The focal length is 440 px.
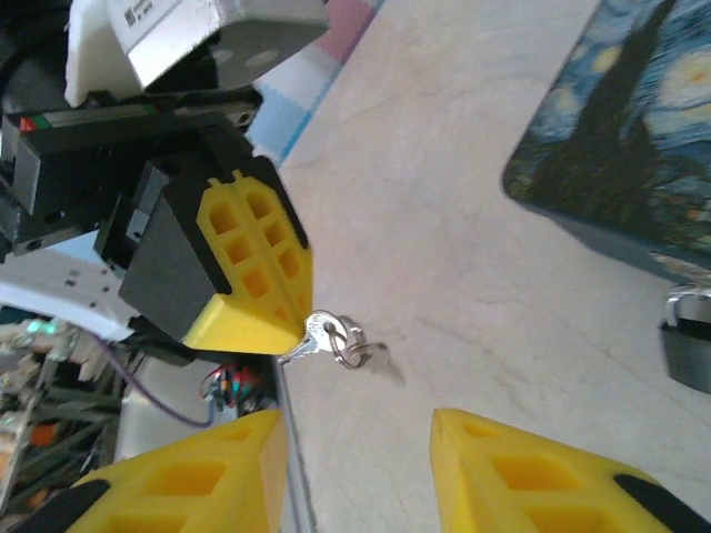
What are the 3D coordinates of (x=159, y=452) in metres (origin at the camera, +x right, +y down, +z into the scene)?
(-0.032, 0.031, 0.072)

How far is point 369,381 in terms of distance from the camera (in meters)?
0.348

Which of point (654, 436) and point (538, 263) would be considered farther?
point (538, 263)

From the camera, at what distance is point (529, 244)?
0.890 ft

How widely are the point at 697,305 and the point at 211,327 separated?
0.176 metres

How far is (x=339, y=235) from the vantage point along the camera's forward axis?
463mm

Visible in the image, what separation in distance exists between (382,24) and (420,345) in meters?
0.437

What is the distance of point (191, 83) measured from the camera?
13.3cm

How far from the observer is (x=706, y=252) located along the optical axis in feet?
0.430

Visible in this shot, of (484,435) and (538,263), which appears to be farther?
(538,263)

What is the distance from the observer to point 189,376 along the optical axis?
2.218ft

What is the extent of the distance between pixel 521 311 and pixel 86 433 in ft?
12.531

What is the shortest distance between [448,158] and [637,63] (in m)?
0.196

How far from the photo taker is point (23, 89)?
143 millimetres

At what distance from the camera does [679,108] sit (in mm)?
151

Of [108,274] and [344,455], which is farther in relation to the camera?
[108,274]

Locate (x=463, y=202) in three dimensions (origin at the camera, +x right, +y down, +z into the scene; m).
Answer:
(0.086, -0.050, 0.330)
